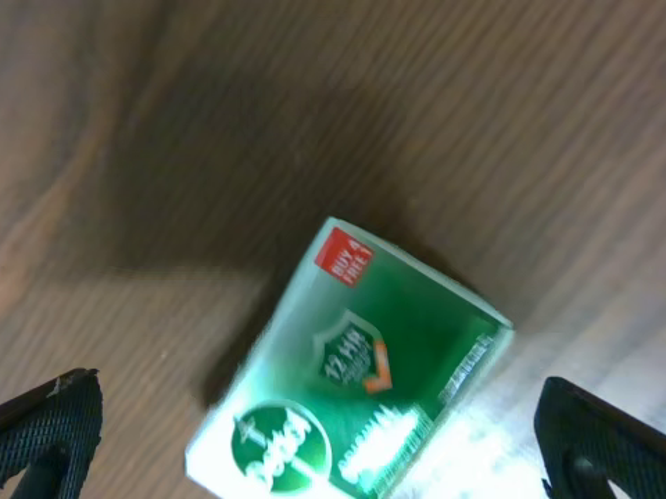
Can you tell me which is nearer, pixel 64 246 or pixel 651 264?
pixel 651 264

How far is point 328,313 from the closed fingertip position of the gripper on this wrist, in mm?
28

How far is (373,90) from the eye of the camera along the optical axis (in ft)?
0.46

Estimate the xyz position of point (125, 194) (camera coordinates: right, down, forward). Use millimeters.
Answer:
(-72, -19, 152)

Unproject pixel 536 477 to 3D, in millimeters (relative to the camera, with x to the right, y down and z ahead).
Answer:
(64, 72, 144)

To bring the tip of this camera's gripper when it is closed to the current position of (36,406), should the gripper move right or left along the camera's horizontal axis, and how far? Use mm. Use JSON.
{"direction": "left", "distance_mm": 48}

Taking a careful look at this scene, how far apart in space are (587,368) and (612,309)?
19mm

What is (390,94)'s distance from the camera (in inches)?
5.48

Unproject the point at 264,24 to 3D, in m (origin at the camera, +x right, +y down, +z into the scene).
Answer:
(-0.022, -0.072, 0.142)

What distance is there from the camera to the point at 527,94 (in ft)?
0.44

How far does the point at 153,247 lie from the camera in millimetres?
152

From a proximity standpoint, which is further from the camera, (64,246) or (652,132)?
(64,246)

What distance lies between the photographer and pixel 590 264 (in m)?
0.14

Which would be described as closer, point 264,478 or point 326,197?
point 264,478

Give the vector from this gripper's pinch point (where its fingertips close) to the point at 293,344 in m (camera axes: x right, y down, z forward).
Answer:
(-0.006, -0.009, 0.024)

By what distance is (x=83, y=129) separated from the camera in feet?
0.50

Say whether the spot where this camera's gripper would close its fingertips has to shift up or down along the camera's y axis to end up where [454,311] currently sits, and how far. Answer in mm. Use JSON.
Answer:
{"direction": "up", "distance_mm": 19}

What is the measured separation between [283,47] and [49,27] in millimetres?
84

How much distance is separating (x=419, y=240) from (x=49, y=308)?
0.13 m

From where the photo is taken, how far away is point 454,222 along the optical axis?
140 mm

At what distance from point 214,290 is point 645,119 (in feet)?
0.46

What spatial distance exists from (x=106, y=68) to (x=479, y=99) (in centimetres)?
12.3

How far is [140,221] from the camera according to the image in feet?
0.50

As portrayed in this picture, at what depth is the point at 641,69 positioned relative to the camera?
0.13m
